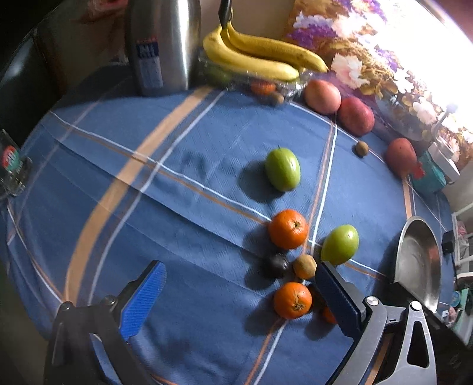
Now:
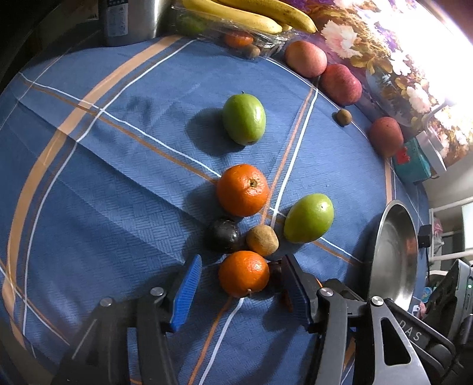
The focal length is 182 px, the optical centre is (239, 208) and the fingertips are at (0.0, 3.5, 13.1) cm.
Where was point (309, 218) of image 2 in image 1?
[339, 245]
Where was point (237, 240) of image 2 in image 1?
[288, 268]
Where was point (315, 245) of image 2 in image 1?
[346, 266]
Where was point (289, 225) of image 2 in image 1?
[325, 253]
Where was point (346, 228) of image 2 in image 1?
[371, 248]
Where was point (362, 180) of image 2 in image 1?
[383, 204]
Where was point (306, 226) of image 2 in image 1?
[338, 252]
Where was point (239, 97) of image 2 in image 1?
[277, 152]
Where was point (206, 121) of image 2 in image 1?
[252, 174]
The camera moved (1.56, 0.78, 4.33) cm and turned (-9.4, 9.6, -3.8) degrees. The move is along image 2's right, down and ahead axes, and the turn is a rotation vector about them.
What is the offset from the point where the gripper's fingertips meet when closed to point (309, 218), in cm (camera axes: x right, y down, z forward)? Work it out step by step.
Match in image 1: (339, 245)
Lens distortion: too large to triangulate
Estimated depth ≈ 13.8 cm
Right of the camera ≈ 5.6 cm
Down from the camera ≈ 0.8 cm
Offset = (right, down, depth) - fingertips = (5.6, 0.8, 13.8) - (0.0, 3.5, 13.1) = (5.6, -2.7, 0.7) cm
Would closing now pinch that exact spot? no
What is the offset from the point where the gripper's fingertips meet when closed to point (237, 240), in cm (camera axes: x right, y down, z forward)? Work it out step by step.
Match in image 1: (288, 268)
Lens distortion: too large to triangulate
Estimated depth ≈ 12.9 cm
Right of the camera = (x - centre x) × depth / focal length = (237 - 239) × 12.9 / 182 = -0.1 cm
Down from the camera = (y - centre y) × depth / focal length = (240 - 208) × 12.9 / 182 = 2.3 cm
Offset = (right, down, depth) - fingertips = (-0.1, 2.3, 12.9) - (0.0, 3.5, 13.1) = (-0.1, -1.2, -0.2) cm
Would closing now pinch that exact spot? maybe
